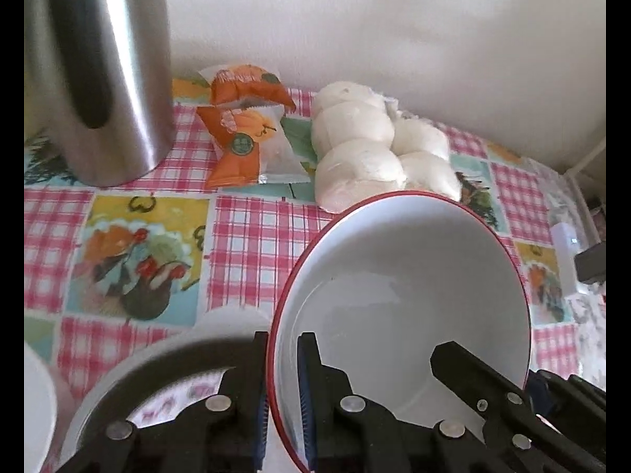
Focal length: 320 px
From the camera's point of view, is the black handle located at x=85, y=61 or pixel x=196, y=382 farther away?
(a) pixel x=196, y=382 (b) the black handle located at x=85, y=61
(a) pixel x=196, y=382
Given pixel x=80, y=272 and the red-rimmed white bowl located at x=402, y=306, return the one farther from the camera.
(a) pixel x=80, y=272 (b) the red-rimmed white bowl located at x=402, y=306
(a) pixel x=80, y=272
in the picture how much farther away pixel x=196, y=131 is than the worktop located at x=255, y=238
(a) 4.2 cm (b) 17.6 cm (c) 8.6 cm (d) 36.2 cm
(a) 4.2 cm
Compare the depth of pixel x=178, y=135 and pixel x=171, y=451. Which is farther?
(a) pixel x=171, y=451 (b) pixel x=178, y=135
(b) pixel x=178, y=135
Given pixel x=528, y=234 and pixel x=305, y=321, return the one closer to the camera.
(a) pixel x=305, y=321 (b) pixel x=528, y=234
(a) pixel x=305, y=321
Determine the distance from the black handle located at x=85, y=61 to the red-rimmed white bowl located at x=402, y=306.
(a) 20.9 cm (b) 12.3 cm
(a) 20.9 cm
